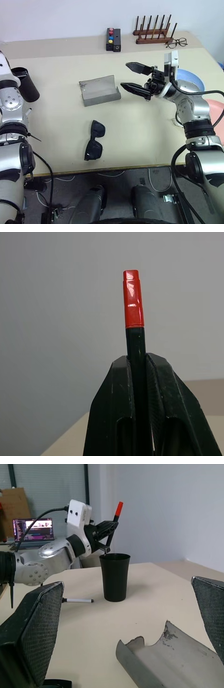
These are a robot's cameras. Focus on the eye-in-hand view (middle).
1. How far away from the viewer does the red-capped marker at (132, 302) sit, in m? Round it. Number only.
0.10
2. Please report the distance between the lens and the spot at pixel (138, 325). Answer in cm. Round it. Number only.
10
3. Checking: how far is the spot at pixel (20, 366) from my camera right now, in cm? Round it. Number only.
82
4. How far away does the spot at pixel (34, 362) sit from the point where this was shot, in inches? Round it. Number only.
31
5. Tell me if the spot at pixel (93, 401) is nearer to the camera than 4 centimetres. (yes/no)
No.
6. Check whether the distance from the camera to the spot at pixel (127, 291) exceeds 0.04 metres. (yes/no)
Yes.
